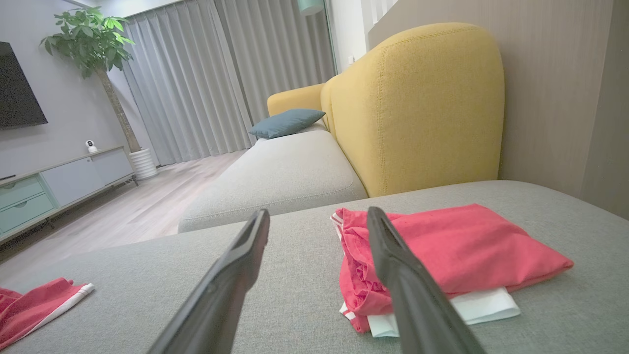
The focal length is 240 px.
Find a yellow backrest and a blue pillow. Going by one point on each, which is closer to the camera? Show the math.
Yellow backrest: pixel (415, 103), depth ≈ 51.1 cm
Blue pillow: pixel (282, 124), depth ≈ 170.1 cm
Compare the depths: 51.1 < 170.1
Closer to the camera: yellow backrest
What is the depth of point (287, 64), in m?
3.462
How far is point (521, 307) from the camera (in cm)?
20.5
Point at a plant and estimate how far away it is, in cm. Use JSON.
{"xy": [88, 42], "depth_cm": 254.2}
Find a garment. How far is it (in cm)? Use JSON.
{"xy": [479, 254], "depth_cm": 23.0}
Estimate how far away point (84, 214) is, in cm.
218.5
